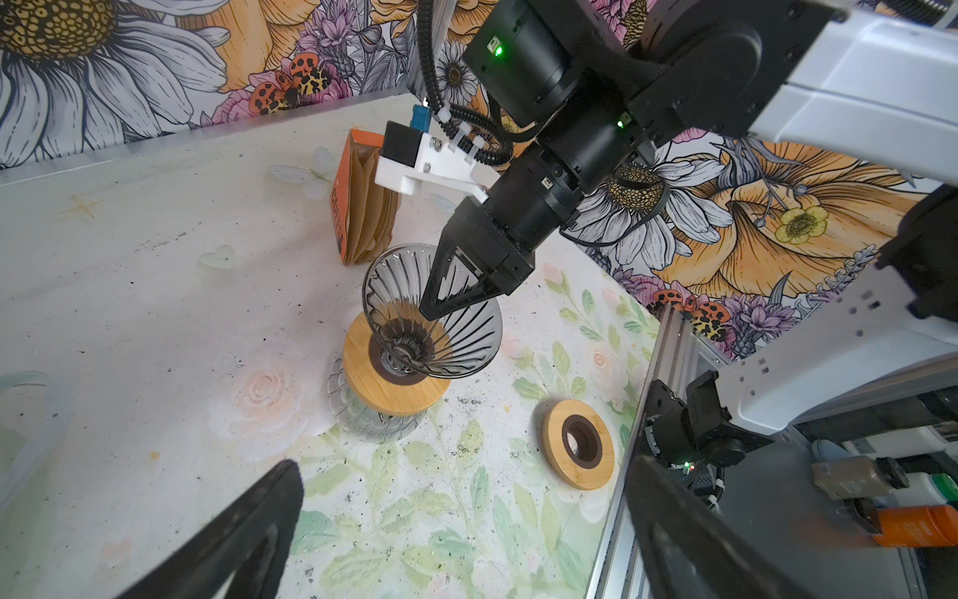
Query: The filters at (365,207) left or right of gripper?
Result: Left
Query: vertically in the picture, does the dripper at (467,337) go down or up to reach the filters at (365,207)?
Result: Up
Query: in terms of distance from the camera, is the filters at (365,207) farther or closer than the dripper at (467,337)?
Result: Farther
